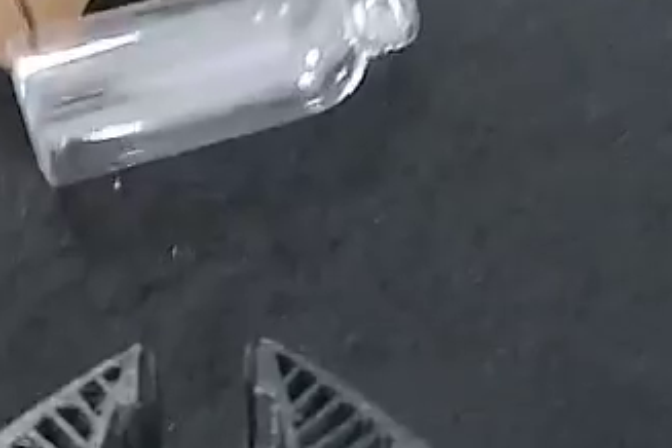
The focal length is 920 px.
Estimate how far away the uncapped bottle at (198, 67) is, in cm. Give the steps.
Real size ≈ 11.6 cm
Opposite edges: (22, 115), (417, 8)
Size in pixels = √((417 - 22)² + (115 - 8)²) = 409 px
Depth = focal length × real size / size in pixels = 920 × 11.6 / 409 = 26.1 cm
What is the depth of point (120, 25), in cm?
24.6
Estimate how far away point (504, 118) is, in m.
0.268
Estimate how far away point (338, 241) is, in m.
0.252
